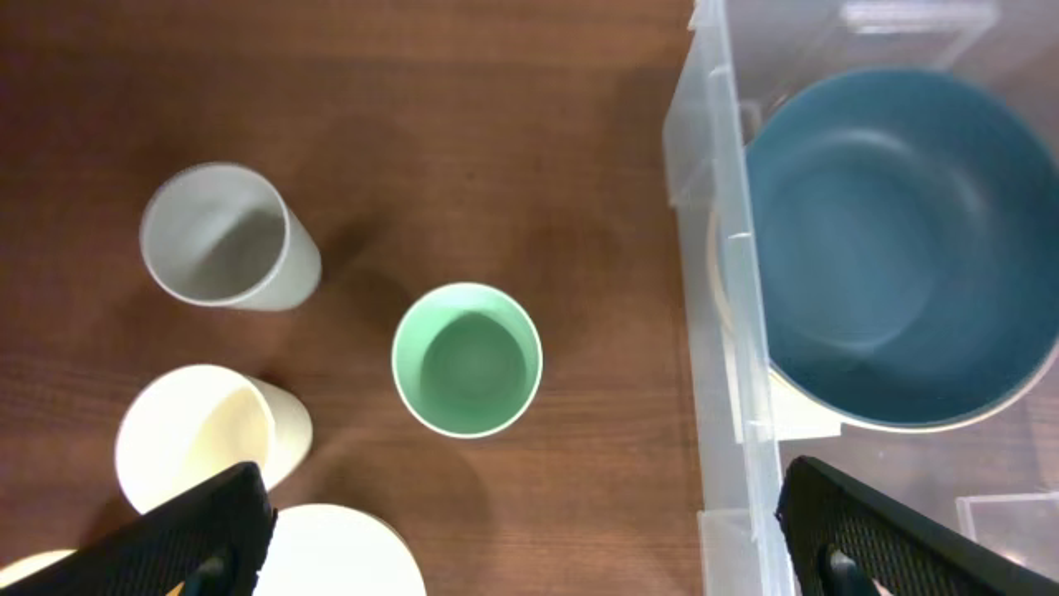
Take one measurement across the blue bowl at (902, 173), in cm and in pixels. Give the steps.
Physical size: about 21.8 cm
Opposite edges: (891, 69), (933, 428)
Apparent size = sqrt((933 - 891)^2 + (428 - 69)^2) = 361 px
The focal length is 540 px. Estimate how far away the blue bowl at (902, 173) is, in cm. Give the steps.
Depth = focal length * physical size / apparent size = 540 * 21.8 / 361 = 32.6 cm
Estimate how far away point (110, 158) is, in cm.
37.9
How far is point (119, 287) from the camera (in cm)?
36.1
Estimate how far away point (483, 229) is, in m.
0.376
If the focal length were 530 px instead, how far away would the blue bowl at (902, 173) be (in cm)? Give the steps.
Depth = focal length * physical size / apparent size = 530 * 21.8 / 361 = 32.0 cm
